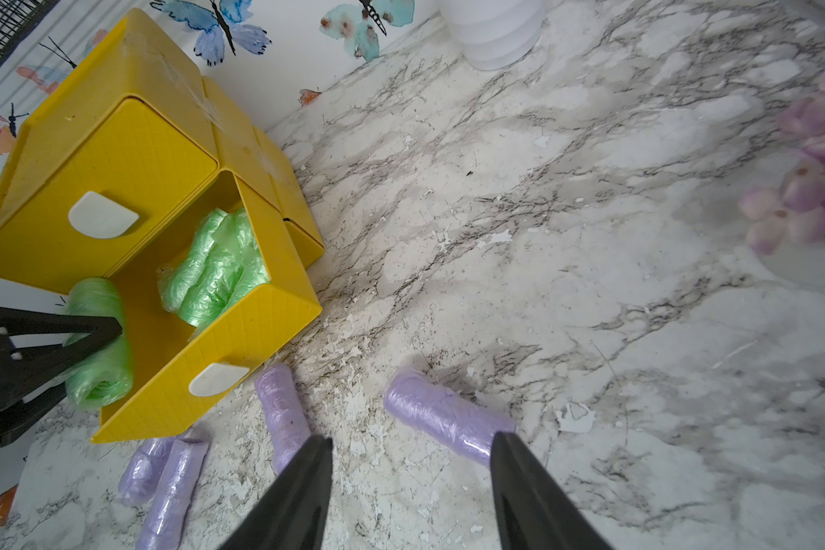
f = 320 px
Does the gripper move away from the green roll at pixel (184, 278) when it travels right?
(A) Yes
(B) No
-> (A)
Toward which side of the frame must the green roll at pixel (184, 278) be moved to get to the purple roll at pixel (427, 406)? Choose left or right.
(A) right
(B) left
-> (A)
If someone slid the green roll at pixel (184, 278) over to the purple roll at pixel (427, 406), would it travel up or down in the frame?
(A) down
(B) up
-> (A)
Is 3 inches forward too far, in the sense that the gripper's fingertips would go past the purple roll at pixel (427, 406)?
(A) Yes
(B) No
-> (B)
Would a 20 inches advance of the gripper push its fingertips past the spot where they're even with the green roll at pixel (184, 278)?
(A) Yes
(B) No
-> (A)
